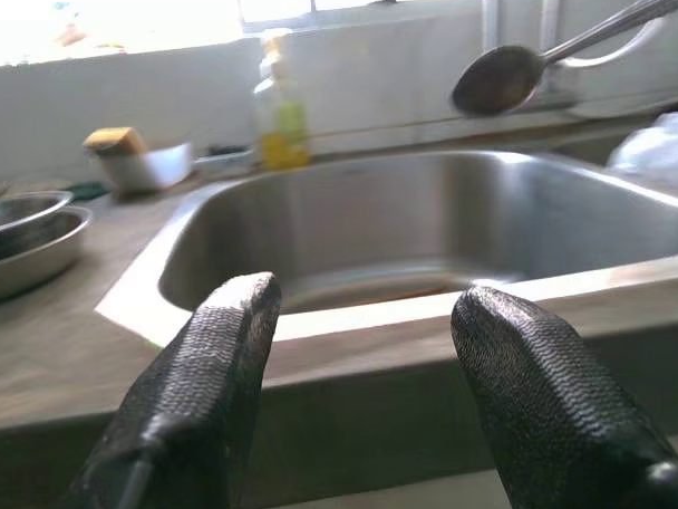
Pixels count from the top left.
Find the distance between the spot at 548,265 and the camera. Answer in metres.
The depth is 0.574 m.

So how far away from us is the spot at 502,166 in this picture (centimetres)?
62.1 cm from the camera.

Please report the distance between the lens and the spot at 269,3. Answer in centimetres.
It's 72.7 cm away.

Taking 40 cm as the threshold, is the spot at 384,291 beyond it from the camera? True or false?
true

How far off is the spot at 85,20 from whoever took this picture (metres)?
That's 0.802 m.

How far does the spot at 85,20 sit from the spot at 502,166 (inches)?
Around 30.0 in, point to point.

